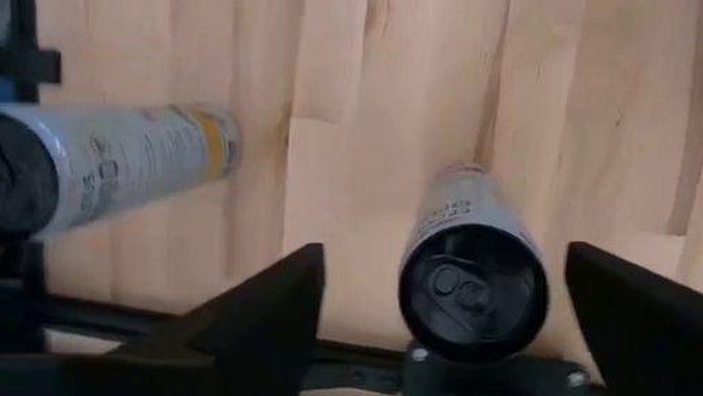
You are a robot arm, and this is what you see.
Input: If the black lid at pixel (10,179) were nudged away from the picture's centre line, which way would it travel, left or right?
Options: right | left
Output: left
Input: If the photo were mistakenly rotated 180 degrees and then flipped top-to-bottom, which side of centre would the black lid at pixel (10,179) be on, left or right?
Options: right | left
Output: right
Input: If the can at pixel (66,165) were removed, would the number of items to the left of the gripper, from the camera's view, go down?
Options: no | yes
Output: yes
